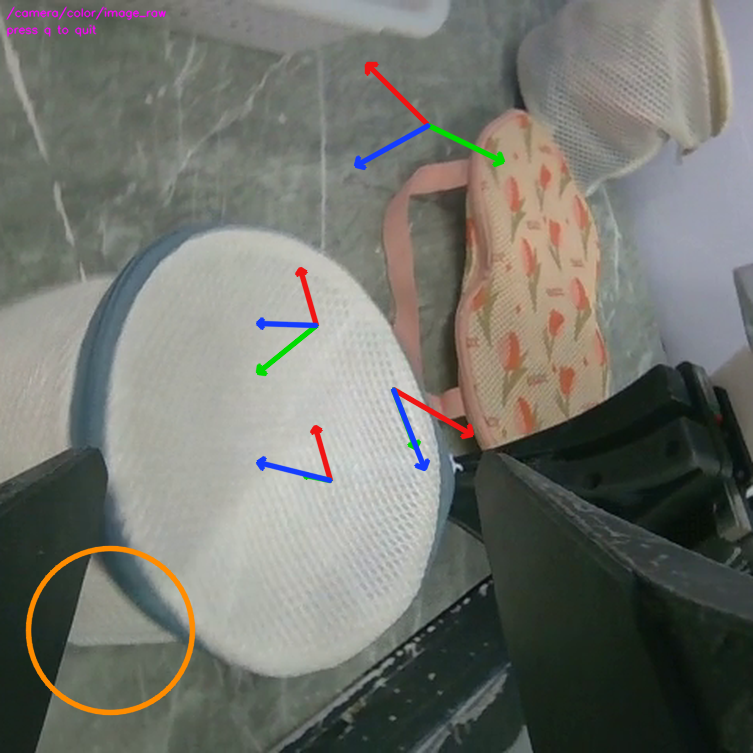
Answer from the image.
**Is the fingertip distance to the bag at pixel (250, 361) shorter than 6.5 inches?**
Yes

